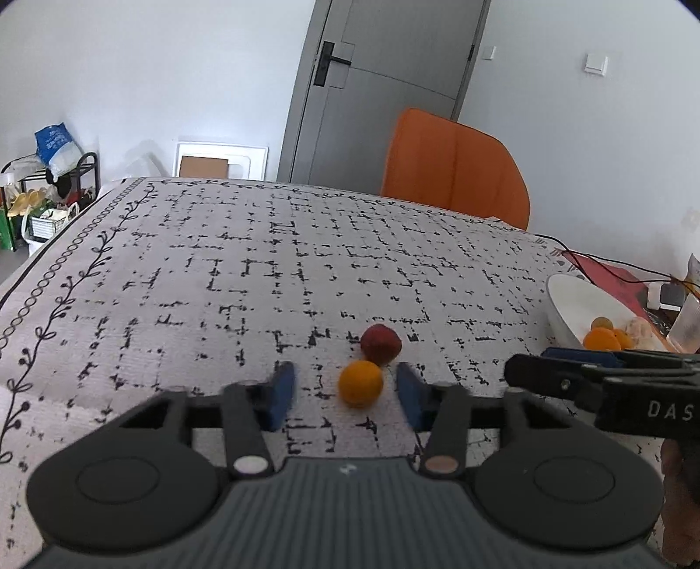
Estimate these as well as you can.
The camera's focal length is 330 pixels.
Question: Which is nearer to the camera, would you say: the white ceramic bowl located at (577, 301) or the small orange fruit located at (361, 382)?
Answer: The small orange fruit.

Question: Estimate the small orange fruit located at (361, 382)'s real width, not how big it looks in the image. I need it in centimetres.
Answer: About 2.3 cm.

